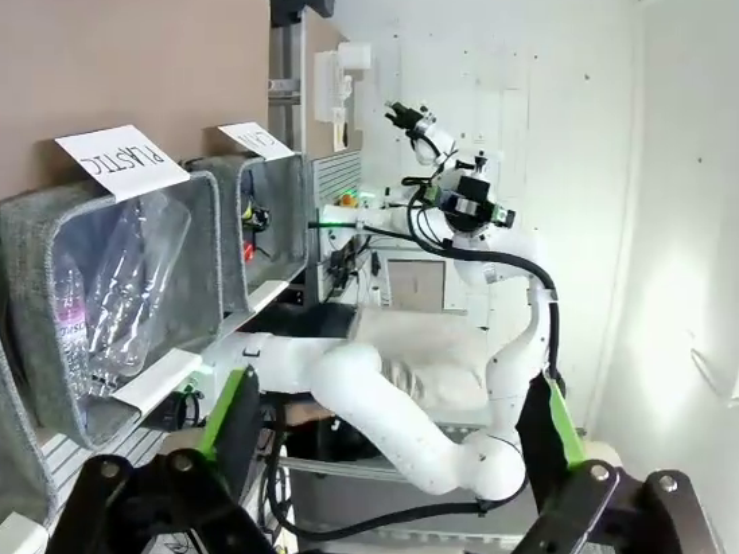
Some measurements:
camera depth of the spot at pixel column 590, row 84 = 3.03 m
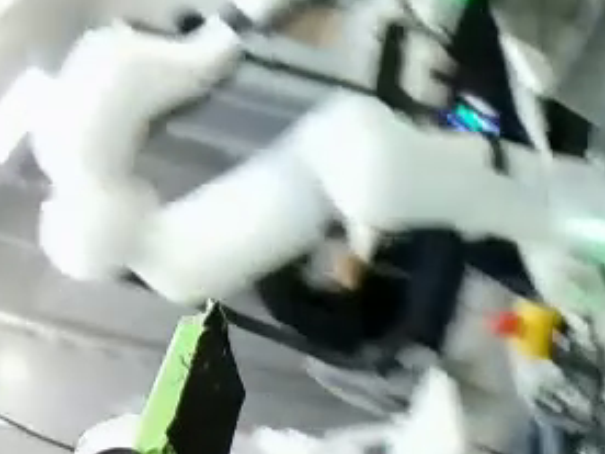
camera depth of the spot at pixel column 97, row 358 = 3.77 m
